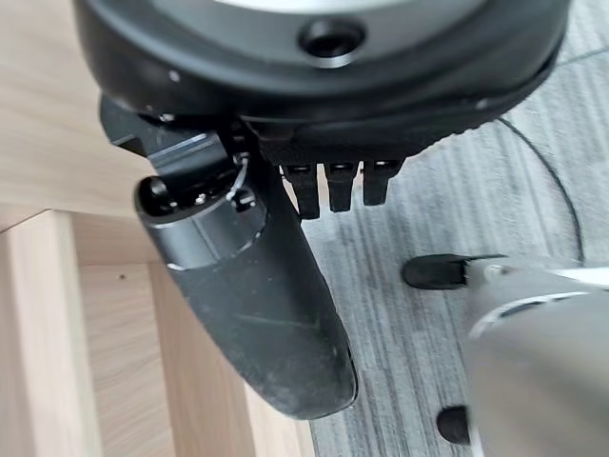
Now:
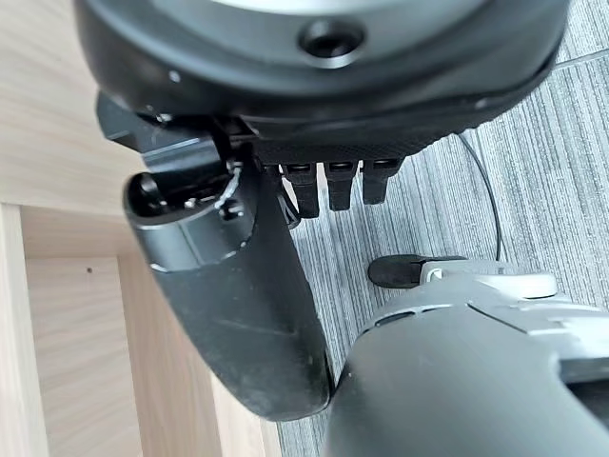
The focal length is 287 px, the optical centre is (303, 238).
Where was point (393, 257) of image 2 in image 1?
[429, 257]
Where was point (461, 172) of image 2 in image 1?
[498, 168]
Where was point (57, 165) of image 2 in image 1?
[110, 170]
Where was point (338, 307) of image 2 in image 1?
[371, 309]
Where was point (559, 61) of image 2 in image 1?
[596, 50]
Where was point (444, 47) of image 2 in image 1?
on the gripper
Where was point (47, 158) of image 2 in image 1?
[101, 163]
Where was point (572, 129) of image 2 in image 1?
out of view
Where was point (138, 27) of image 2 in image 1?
on the gripper
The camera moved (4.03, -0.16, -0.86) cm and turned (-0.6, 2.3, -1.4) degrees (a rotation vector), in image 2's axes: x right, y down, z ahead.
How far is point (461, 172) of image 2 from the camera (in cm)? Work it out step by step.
Same point in image 1: (498, 168)
Lens distortion: small
Corrected for the turn = (498, 168) rotated by (0.6, -2.3, 1.4) degrees = (484, 171)
Shift in x = 484 - 461 = 23 px
Pixels from centre = 484 - 303 = 181 px
Depth = (focal length × move right - pixels from centre × move ahead) / shift = (287 × 4.03 - 181 × (-0.86)) / 23 = (1156.61 - (-155.66)) / 23 = 1312.27 / 23 = 57.1 cm
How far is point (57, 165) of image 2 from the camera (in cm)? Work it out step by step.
Same point in image 1: (110, 170)
Lens distortion: small
Corrected for the turn = (110, 170) rotated by (0.6, -2.3, 1.4) degrees = (94, 160)
Shift in x = 94 - 57 = 37 px
Pixels from centre = 94 - 303 = -209 px
Depth = (focal length × move right - pixels from centre × move ahead) / shift = (287 × 4.03 - (-209) × (-0.86)) / 37 = (1156.61 - 179.74) / 37 = 976.87 / 37 = 26.4 cm
